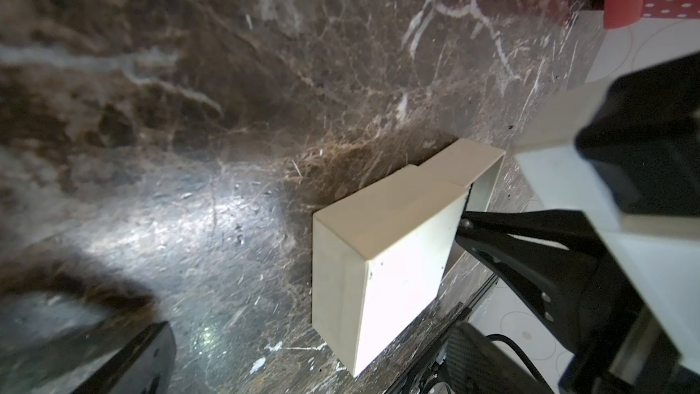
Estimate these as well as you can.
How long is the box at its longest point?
approx. 0.160m

